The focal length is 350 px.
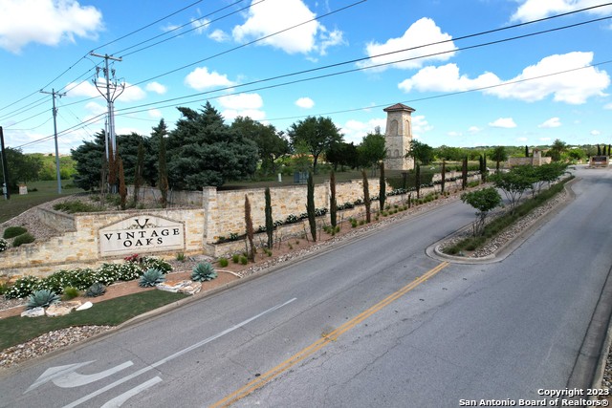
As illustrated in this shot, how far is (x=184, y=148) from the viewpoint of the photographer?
24422 millimetres

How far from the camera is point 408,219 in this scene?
81.6 feet

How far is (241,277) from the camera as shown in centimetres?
1493

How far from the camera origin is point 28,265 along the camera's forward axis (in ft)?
56.5

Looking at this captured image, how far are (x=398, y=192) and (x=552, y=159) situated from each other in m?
50.7

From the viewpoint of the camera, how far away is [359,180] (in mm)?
30328

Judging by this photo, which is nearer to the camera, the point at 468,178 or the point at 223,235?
the point at 223,235

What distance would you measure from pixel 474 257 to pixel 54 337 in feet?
50.1

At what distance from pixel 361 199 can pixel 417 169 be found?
5.90 metres

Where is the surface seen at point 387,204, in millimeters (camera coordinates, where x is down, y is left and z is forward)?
(82, -7020, 30078)

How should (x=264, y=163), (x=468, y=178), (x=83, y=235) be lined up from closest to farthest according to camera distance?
(x=83, y=235) → (x=468, y=178) → (x=264, y=163)

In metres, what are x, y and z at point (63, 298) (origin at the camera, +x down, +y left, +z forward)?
(3.63, 9.30, 13.45)

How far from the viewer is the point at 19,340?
962 centimetres

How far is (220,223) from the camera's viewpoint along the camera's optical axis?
20.9 metres

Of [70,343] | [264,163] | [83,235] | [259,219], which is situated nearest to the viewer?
[70,343]

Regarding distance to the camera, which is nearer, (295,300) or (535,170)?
(295,300)

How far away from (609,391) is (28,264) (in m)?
22.1

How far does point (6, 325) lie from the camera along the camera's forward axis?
1066 cm

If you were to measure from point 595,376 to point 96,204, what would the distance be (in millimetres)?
30664

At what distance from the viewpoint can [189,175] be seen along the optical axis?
23969 mm

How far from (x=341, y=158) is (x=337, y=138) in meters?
3.88

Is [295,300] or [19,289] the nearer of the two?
[295,300]

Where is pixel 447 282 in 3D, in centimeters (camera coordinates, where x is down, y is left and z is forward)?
(282, -507, 1259)
